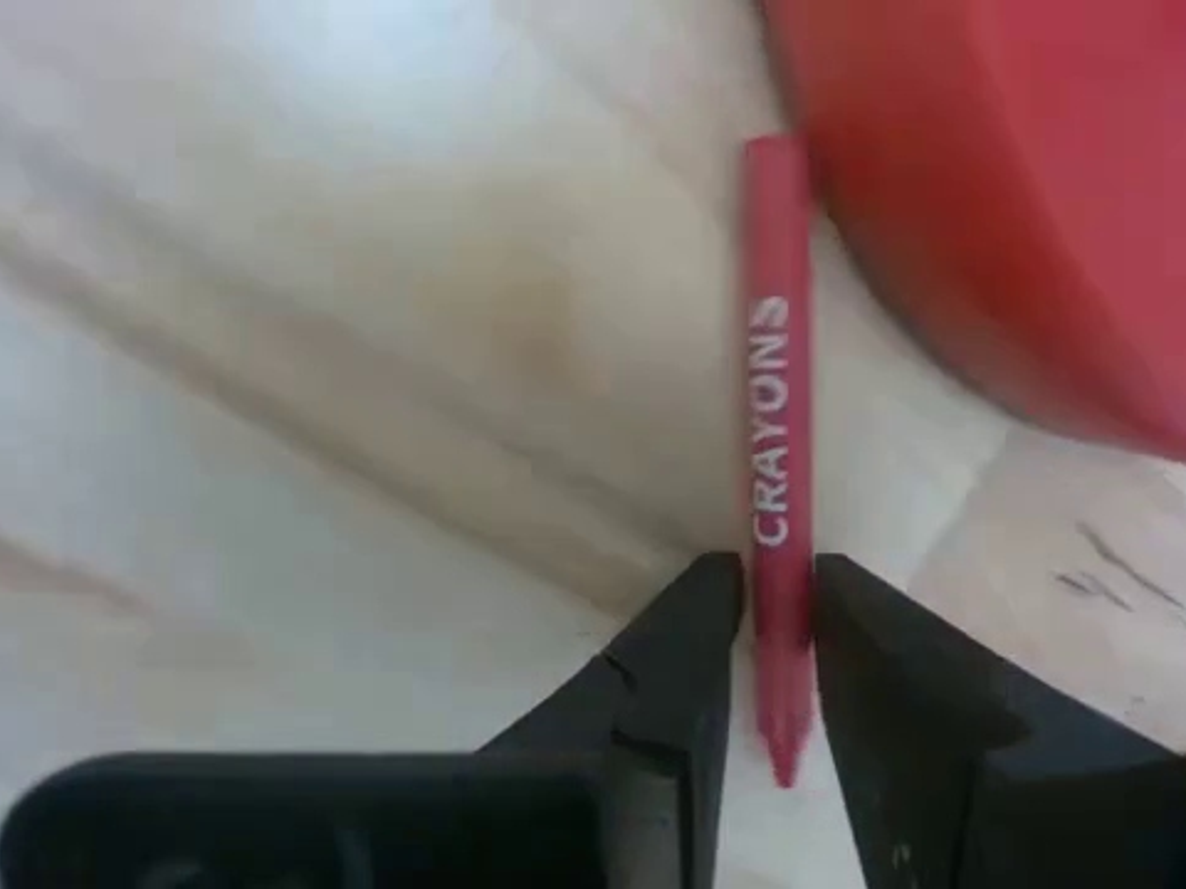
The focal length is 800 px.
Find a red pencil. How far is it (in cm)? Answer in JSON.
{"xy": [774, 156], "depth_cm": 8.9}
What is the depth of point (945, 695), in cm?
6.7
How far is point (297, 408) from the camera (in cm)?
8.4
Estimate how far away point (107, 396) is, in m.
0.079
